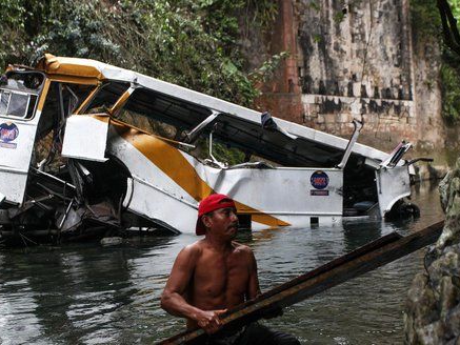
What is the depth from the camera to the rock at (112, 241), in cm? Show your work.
Edges: (100, 241), (122, 240)
Real size parallel to the image plane ≈ 33.7 cm
Apparent size = sqrt((122 - 100)^2 + (241 - 240)^2) = 22 px
Focal length ≈ 780 px
Depth = focal length * real size / apparent size = 780 * 33.7 / 22 = 1194.8 cm
